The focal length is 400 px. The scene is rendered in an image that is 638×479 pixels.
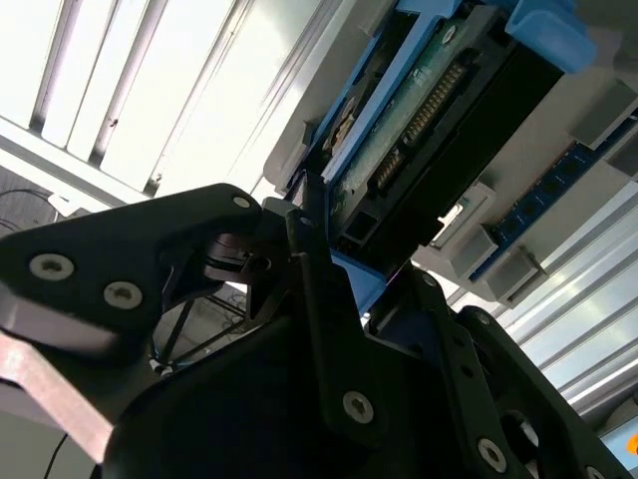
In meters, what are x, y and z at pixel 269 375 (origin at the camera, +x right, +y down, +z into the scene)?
(-0.008, 0.025, 0.070)

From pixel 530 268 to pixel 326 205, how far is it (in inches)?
7.57

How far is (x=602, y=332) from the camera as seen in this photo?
1.087 feet

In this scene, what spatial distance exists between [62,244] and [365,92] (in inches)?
5.30

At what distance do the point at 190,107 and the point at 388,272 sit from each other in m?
0.184

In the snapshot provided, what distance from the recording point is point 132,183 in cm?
27.5

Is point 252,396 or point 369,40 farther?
point 369,40

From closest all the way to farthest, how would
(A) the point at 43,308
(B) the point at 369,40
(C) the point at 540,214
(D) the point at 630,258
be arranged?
(A) the point at 43,308
(B) the point at 369,40
(C) the point at 540,214
(D) the point at 630,258

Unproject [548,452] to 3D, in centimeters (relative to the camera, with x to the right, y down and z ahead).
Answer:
(5.1, 4.7, 8.5)

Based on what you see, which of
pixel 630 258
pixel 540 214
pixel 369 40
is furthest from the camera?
pixel 630 258

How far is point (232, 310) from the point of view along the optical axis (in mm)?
1346

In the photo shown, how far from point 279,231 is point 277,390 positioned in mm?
54

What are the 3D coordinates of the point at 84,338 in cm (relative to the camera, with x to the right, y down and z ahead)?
(-3.7, 1.6, 6.2)

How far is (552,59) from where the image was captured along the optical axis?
0.092m

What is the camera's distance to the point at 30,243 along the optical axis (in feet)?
0.222

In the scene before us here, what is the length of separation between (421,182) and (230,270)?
0.058 m

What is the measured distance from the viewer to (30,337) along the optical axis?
0.062 metres

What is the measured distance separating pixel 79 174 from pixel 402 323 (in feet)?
0.841

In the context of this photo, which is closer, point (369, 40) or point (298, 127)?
point (369, 40)

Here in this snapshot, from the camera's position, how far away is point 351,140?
0.482ft

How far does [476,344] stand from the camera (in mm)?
112

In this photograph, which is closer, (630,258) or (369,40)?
(369,40)

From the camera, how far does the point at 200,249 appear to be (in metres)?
0.102
